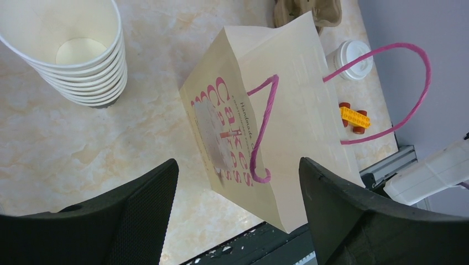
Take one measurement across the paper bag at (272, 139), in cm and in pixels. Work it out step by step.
True size ~ 20.3 cm
Edges: (237, 26), (300, 225)
Size in the image = sqrt((300 - 237)**2 + (225 - 26)**2) = 209 px
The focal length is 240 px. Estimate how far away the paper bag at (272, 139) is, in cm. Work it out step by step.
Depth = focal length * true size / size in the image = 240 * 20.3 / 209 = 23.3 cm
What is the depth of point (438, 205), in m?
0.732
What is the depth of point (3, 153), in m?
0.353
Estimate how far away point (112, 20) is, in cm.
22.6
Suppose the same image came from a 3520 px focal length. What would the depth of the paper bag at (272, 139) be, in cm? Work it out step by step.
Depth = focal length * true size / size in the image = 3520 * 20.3 / 209 = 341.9 cm
